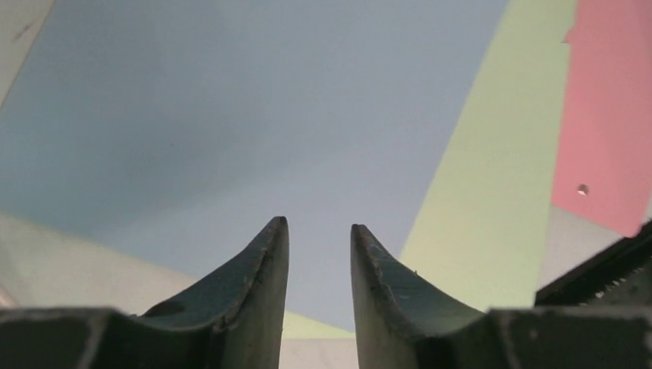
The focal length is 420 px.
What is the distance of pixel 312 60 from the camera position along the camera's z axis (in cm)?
23.5

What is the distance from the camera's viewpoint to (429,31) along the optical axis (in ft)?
0.839

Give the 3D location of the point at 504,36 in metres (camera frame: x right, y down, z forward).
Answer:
(0.116, -0.096, 0.273)

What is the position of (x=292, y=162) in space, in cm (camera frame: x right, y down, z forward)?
(-1.9, -1.2, 23.5)

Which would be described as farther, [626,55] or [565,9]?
[626,55]

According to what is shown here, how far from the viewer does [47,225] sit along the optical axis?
19.7 cm

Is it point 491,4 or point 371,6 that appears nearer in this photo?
point 371,6

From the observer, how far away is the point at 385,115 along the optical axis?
251mm

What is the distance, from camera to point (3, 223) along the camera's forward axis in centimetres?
19.1

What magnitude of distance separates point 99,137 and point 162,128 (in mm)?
29

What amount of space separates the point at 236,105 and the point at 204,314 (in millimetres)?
166

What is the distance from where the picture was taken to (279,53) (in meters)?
0.228

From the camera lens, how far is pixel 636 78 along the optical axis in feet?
1.061

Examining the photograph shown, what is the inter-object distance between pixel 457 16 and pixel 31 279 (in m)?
0.275

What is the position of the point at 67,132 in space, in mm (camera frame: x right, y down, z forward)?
(-123, -25, 198)

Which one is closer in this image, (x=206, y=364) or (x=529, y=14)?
(x=206, y=364)

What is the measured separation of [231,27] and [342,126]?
0.263ft

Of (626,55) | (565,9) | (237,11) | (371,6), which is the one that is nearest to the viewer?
(237,11)

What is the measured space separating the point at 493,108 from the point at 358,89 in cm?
9.6

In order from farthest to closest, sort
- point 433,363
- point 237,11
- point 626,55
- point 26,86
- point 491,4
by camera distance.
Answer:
point 626,55 → point 491,4 → point 237,11 → point 26,86 → point 433,363

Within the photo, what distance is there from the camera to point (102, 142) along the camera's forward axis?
0.203 metres

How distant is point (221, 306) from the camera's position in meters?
0.078

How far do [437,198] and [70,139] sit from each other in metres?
0.206
